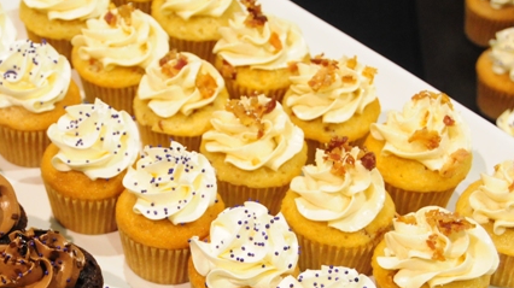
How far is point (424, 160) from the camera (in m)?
0.539
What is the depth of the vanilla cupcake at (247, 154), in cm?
59.3
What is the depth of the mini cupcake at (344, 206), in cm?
53.5
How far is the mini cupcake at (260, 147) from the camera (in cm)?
59.3
